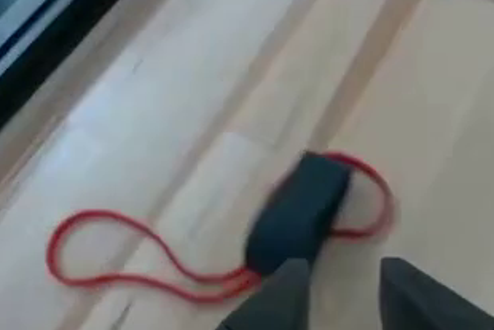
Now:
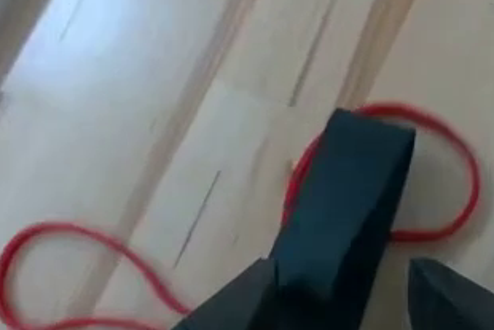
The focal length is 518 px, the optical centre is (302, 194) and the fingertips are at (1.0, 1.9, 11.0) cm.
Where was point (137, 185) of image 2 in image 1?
[164, 190]
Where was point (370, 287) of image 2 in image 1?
[315, 259]
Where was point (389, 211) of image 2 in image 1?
[330, 216]
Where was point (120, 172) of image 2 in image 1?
[151, 181]
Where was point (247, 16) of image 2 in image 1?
[252, 91]
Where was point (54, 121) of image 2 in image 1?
[106, 144]
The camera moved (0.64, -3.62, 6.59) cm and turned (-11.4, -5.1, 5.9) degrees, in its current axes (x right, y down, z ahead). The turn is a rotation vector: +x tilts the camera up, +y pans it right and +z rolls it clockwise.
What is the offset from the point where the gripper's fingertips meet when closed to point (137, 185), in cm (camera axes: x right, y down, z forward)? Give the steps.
In image 1: (164, 190)
Lens distortion: small
Corrected for the turn = (164, 190) rotated by (11.4, 5.1, -5.9) degrees = (205, 99)
Shift in y = 99 - 185 = -86 px
Pixels from centre = 99 - 194 = -95 px
Depth = (focal length * move down - pixels from centre * move ahead) / shift = (518 * (-3.62) - (-95) * 6.59) / (-86) = (-1875.16 - (-626.05)) / (-86) = -1249.11 / (-86) = 14.5 cm
Right of the camera = (x - centre x) * depth / focal length = (137 - 302) * 14.5 / 518 = -4.6 cm
Down from the camera = (y - centre y) * depth / focal length = (185 - 194) * 14.5 / 518 = -0.3 cm
From the fingertips = (right, down, depth) - fingertips = (-4.6, -0.3, 14.5) - (1.0, 1.9, 11.0) = (-5.6, -2.2, 3.5) cm
Between the fingers? no
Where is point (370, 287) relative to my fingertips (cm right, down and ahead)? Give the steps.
In image 1: (315, 259)
Lens distortion: small
Corrected for the turn = (315, 259) rotated by (11.4, 5.1, -5.9) degrees = (363, 152)
Shift in y = 152 - 287 = -135 px
Pixels from centre = 152 - 194 = -42 px
Depth = (focal length * move down - pixels from centre * move ahead) / shift = (518 * (-3.62) - (-42) * 6.59) / (-135) = (-1875.16 - (-276.78)) / (-135) = -1598.38 / (-135) = 11.8 cm
Right of the camera = (x - centre x) * depth / focal length = (370 - 302) * 11.8 / 518 = 1.5 cm
Down from the camera = (y - centre y) * depth / focal length = (287 - 194) * 11.8 / 518 = 2.1 cm
From the fingertips = (right, down, depth) - fingertips = (1.5, 2.1, 11.8) - (1.0, 1.9, 11.0) = (0.5, 0.2, 0.8) cm
Between the fingers? maybe
